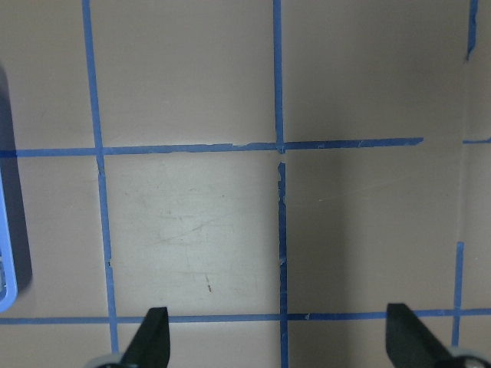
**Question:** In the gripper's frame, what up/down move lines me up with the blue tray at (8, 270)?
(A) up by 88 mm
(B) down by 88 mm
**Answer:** (B)

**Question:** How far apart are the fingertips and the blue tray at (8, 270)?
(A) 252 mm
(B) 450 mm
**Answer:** (B)

